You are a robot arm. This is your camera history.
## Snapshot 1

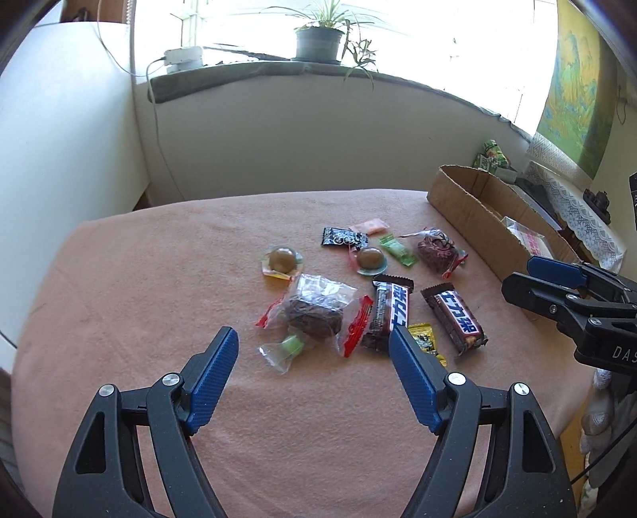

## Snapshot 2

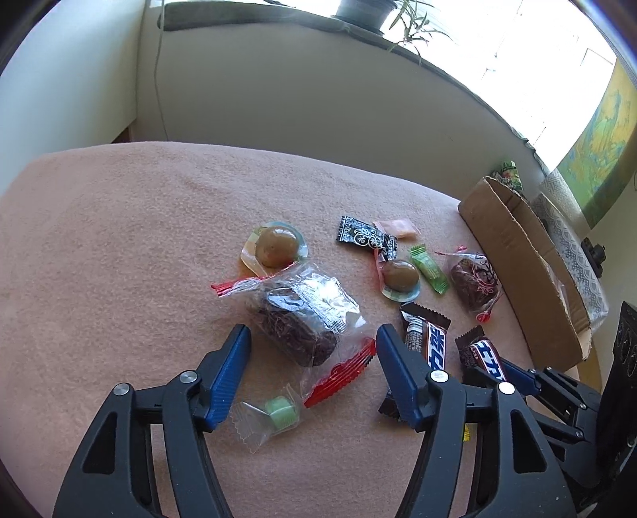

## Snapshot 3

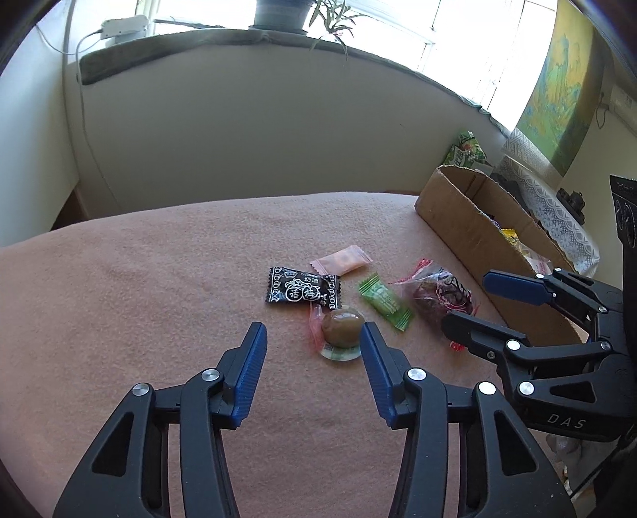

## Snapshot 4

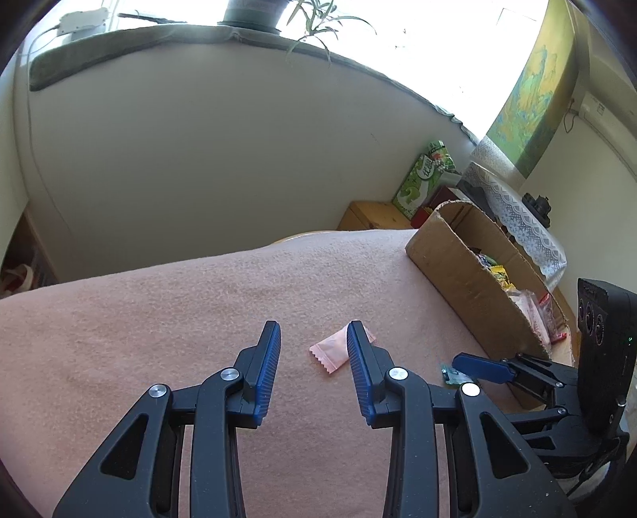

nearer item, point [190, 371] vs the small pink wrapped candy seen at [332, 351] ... point [190, 371]
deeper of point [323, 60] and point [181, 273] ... point [323, 60]
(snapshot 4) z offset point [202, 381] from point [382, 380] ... 0.042 metres
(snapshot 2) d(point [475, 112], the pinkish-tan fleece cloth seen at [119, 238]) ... 0.865 metres
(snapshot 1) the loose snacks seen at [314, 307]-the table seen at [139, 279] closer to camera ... the loose snacks
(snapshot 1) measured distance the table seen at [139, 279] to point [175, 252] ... 0.052 metres
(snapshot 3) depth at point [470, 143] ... 0.668 metres
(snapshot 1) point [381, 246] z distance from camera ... 0.273 metres
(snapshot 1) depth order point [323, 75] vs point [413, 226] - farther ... point [323, 75]
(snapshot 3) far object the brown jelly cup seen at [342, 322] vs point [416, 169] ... point [416, 169]
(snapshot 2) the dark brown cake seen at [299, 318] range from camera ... 0.107 metres
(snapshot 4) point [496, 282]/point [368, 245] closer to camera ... point [496, 282]
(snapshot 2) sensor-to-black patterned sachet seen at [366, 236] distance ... 0.184 metres
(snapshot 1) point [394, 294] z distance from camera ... 0.205 metres
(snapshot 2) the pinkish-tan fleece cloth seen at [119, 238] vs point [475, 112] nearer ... the pinkish-tan fleece cloth seen at [119, 238]
